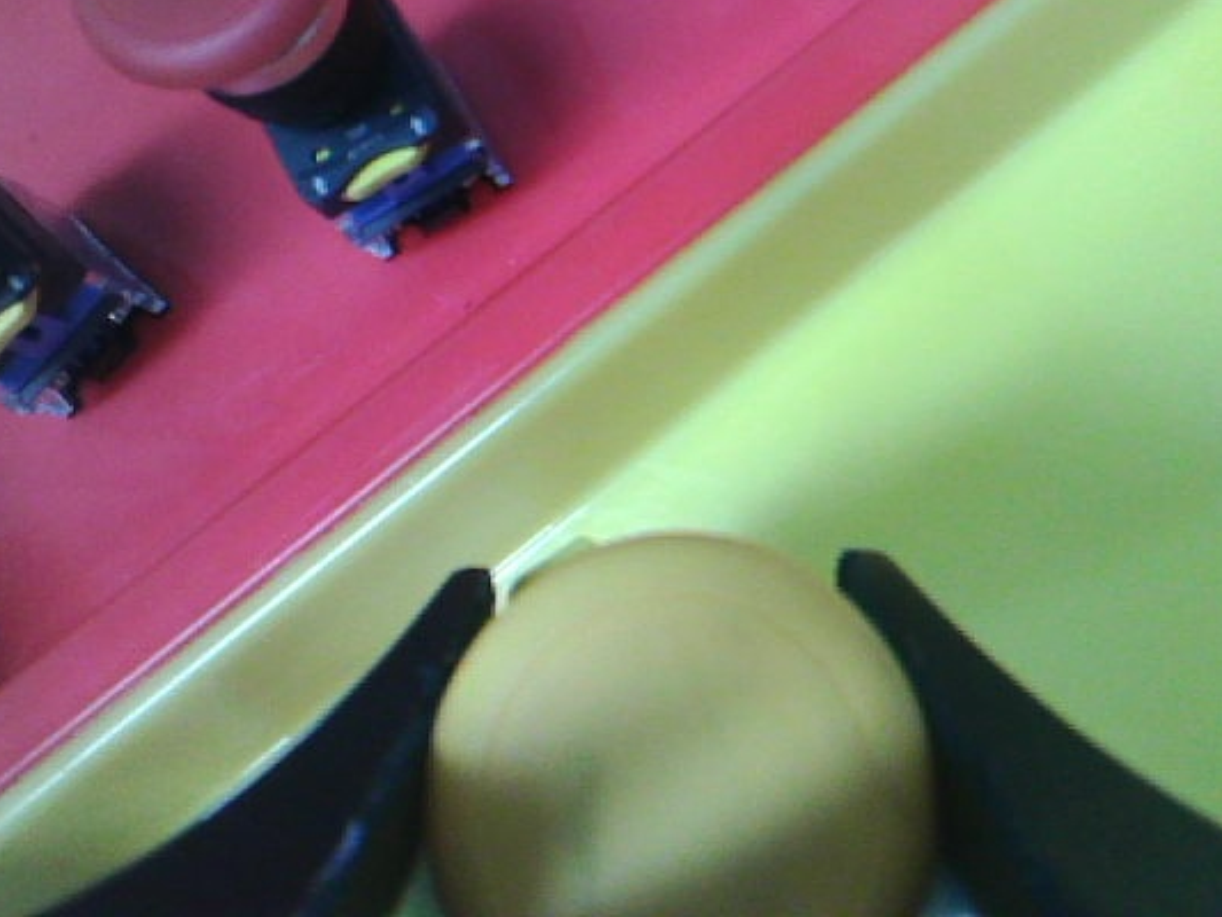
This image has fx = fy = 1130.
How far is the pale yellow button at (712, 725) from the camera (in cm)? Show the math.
Real size ≈ 3.6 cm
Edge pixels: (436, 725), (920, 725)
Size in the image = 920 - 436 = 484 px
Depth = focal length · real size / size in the image = 1130 · 3.6 / 484 = 8.4 cm
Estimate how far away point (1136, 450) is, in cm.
19.4
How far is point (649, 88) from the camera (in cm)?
22.1
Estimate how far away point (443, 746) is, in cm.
8.4
